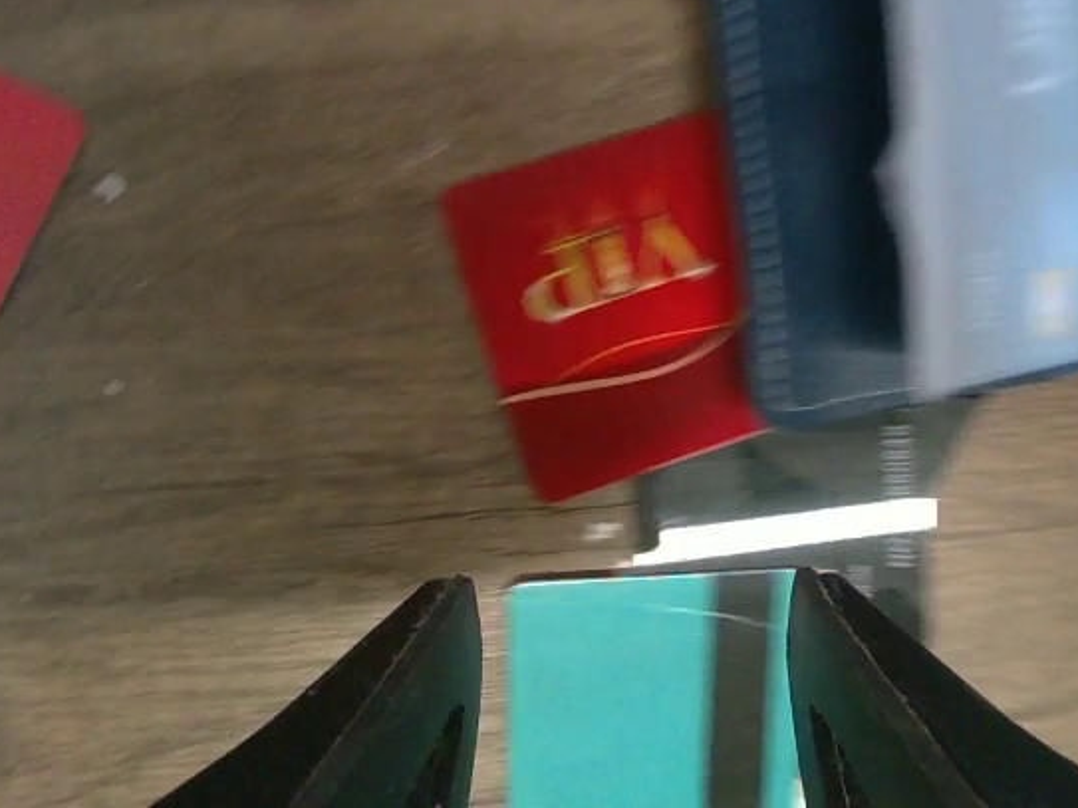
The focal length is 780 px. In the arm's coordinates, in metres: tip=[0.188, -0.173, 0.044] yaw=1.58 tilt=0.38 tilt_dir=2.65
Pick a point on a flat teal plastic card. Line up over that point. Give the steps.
Flat teal plastic card: at (624, 689)
Spot straight below the gripper: (594, 519)
Offset right in the image ≈ 0.005 m
Offset up in the image ≈ -0.031 m
Image right, in the arm's axes = (cos(yaw), sin(yaw)) = (cos(1.58), sin(1.58)) = (-0.009, 1.000)
Image up, in the arm's axes = (-sin(yaw), cos(yaw)) = (-1.000, -0.009)
Move = offset right × image right + offset up × image up = 0.005 × (-0.009, 1.000) + (-0.031) × (-1.000, -0.009) = (0.031, 0.005) m
Target = tip + move = (0.188, -0.173) + (0.031, 0.005) = (0.219, -0.168) m
Length of the move = √(0.031² + 0.005²) = 0.031 m
Lined up before the move (within 0.02 m)? 0.031 ≥ 0.02, so no
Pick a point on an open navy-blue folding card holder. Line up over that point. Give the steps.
Open navy-blue folding card holder: at (812, 213)
Spot straight below the gripper: (594, 519)
Offset right in the image ≈ 0.033 m
Offset up in the image ≈ 0.052 m
Image right, in the arm's axes = (cos(yaw), sin(yaw)) = (cos(1.58), sin(1.58)) = (-0.009, 1.000)
Image up, in the arm's axes = (-sin(yaw), cos(yaw)) = (-1.000, -0.009)
Move = offset right × image right + offset up × image up = 0.033 × (-0.009, 1.000) + 0.052 × (-1.000, -0.009) = (-0.052, 0.033) m
Target = tip + move = (0.188, -0.173) + (-0.052, 0.033) = (0.136, -0.140) m
Length of the move = √((-0.052)² + 0.033²) = 0.062 m
Lined up before the move (within 0.02 m)? 0.062 ≥ 0.02, so no
